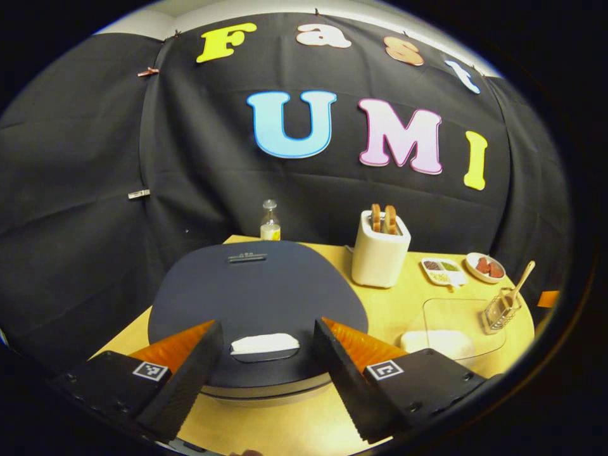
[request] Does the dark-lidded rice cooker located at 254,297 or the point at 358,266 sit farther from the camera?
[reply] the point at 358,266
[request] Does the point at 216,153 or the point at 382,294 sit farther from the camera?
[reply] the point at 216,153
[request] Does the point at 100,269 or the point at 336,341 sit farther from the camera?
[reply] the point at 100,269
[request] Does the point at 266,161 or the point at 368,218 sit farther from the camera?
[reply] the point at 266,161
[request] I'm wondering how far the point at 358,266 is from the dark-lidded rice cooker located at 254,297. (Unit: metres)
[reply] 0.373 metres
